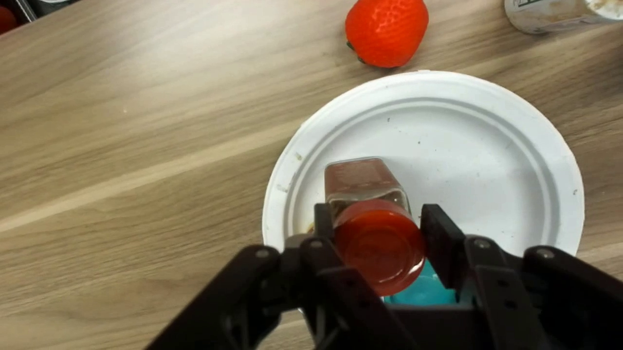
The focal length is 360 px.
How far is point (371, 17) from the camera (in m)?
0.191
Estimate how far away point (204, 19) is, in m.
0.234
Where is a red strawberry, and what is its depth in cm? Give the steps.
Pixel: (386, 32)
Opposite edges: (345, 34), (424, 34)
Apparent span = 424 - 345 = 79 px
Actual span ≈ 4.4 cm
Distance = focal length · actual span / apparent span = 360 · 4.4 / 79 = 20.1 cm
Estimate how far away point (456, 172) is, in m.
0.254
